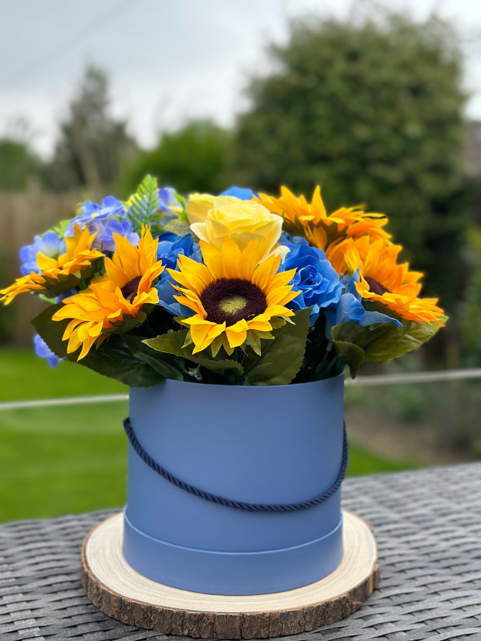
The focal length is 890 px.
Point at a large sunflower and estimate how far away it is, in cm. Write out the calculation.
Location: (113, 295)
Endpoints: (67, 352), (157, 240)
Size in pixels = sqrt((157 - 67)**2 + (352 - 240)**2) = 144 px
True size ~ 11.1 cm
Depth = focal length * true size / size in pixels = 890 * 11.1 / 144 = 68.6 cm
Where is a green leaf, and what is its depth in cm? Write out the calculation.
Location: (101, 357)
Endpoints: (32, 321), (159, 383)
Size in pixels = sqrt((159 - 32)**2 + (383 - 321)**2) = 141 px
True size ~ 11.5 cm
Depth = focal length * true size / size in pixels = 890 * 11.5 / 141 = 72.6 cm
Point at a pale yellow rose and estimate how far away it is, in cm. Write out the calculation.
Location: (235, 223)
Endpoints: (185, 207), (288, 248)
Size in pixels = sqrt((288 - 185)**2 + (248 - 207)**2) = 111 px
True size ~ 8.8 cm
Depth = focal length * true size / size in pixels = 890 * 8.8 / 111 = 70.6 cm
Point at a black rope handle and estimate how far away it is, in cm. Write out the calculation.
Location: (229, 502)
Endpoints: (133, 448), (331, 494)
Size in pixels = sqrt((331 - 133)**2 + (494 - 448)**2) = 203 px
True size ~ 16.3 cm
Depth = focal length * true size / size in pixels = 890 * 16.3 / 203 = 71.5 cm
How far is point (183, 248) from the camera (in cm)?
72.4
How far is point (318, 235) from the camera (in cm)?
76.0
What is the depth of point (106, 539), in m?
0.83
